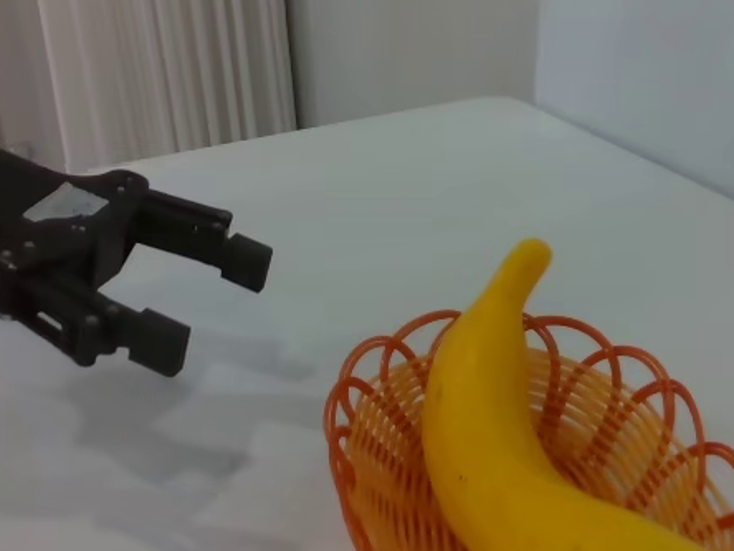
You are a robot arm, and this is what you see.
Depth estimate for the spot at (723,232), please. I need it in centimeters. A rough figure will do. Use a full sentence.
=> The spot at (723,232) lies at roughly 55 cm from the camera.
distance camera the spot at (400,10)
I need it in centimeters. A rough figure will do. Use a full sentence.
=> From where the picture was taken, the spot at (400,10) is about 147 cm away.
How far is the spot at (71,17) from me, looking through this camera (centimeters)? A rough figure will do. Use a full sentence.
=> Seen from the camera, the spot at (71,17) lies at a depth of 185 cm.
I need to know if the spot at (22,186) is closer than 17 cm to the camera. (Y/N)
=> N.
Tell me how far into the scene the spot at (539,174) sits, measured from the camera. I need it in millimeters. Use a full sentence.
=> From the lens, the spot at (539,174) is about 639 mm away.
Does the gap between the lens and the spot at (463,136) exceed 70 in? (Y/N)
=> N.
